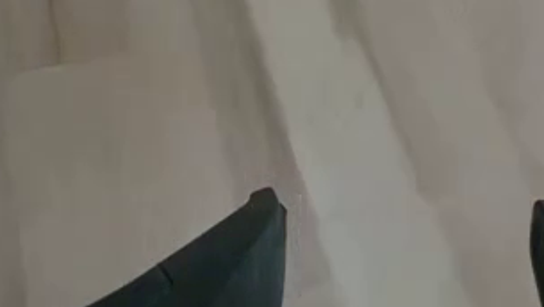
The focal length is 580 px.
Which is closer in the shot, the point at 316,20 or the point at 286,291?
the point at 286,291

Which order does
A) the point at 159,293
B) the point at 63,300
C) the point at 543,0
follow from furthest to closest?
1. the point at 543,0
2. the point at 63,300
3. the point at 159,293

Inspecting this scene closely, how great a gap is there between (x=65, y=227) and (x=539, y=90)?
202mm

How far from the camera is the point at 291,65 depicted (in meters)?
0.23

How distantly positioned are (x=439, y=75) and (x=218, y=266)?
19.2cm

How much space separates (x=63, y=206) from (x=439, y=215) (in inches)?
5.25

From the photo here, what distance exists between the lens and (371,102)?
0.23m

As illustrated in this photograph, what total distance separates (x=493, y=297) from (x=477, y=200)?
38 mm

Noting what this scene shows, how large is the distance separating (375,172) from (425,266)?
0.04 meters

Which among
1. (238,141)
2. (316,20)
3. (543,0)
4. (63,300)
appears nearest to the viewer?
(63,300)

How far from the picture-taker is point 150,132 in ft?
0.70

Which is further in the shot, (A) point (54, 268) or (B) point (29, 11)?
(B) point (29, 11)

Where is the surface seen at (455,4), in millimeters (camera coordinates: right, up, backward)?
(87, 70, -261)

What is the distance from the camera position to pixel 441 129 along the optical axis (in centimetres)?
23.4

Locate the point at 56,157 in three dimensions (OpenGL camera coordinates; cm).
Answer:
(-7.1, -0.1, -20.7)

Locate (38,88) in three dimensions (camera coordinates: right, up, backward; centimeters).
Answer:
(-8.0, 2.3, -21.5)

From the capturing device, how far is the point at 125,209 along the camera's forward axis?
0.20 meters

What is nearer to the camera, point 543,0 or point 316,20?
point 316,20

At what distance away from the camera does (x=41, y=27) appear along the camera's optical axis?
22.3 cm

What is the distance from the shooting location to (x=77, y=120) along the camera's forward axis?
213mm

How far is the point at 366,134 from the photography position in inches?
8.97

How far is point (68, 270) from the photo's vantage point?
19.4 cm

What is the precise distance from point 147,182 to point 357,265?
0.08 metres
